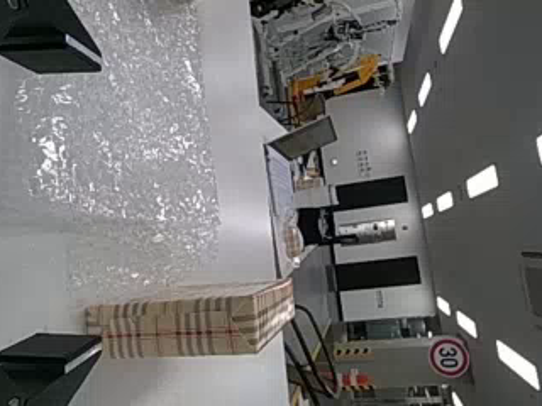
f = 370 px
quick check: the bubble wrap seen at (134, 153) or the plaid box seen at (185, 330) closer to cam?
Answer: the plaid box
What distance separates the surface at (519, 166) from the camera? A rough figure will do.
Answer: ~12 ft
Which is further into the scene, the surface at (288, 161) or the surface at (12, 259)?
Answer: the surface at (288, 161)
